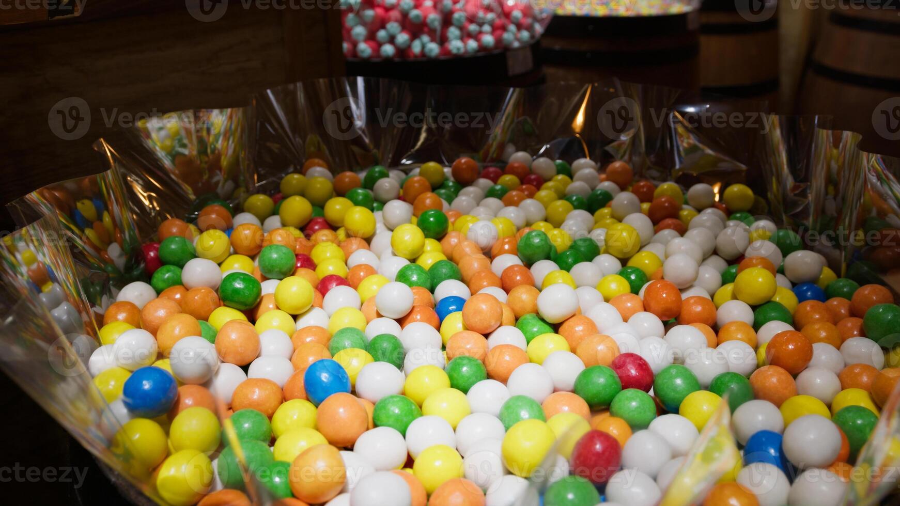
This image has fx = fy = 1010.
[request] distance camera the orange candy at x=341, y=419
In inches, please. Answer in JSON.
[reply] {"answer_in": 16.9}
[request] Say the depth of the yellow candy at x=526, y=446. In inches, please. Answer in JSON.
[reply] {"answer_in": 16.0}
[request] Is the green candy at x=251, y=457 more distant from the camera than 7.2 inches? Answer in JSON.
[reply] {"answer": true}
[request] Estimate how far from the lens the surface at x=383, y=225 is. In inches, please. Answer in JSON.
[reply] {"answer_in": 25.2}
